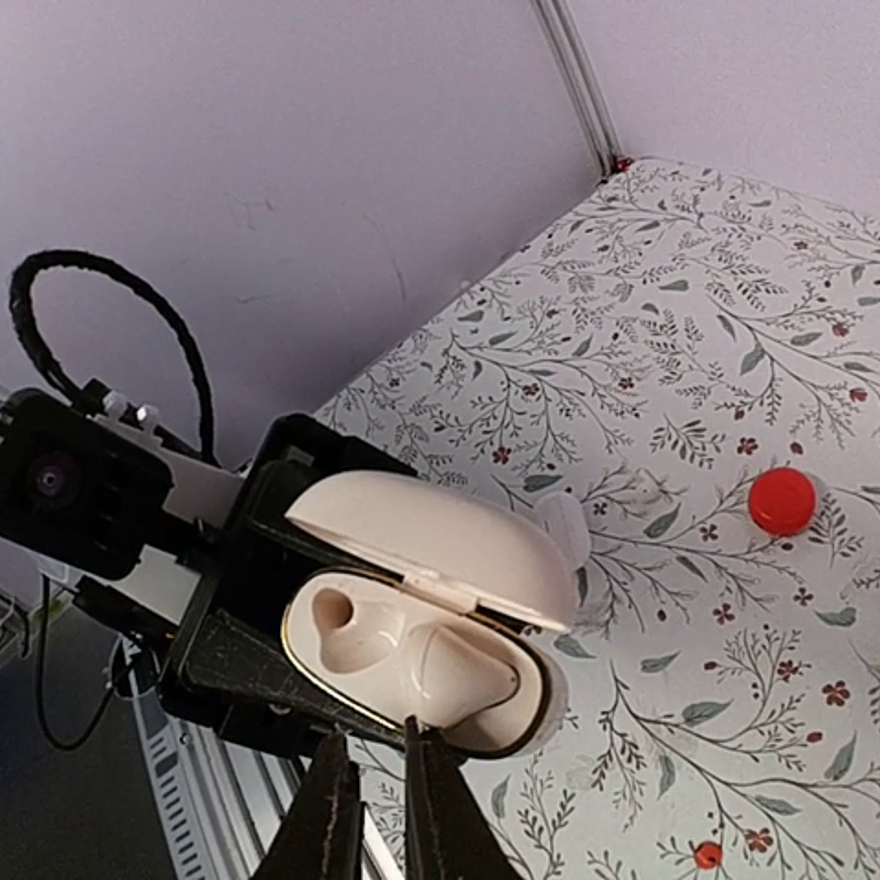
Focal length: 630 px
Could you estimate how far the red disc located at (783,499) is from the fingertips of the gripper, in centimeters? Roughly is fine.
38
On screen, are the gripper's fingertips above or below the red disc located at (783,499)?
Below.
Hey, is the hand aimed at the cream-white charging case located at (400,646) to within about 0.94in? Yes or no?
Yes.
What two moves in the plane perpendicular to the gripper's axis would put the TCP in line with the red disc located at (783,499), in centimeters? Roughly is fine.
right: 27 / down: 10
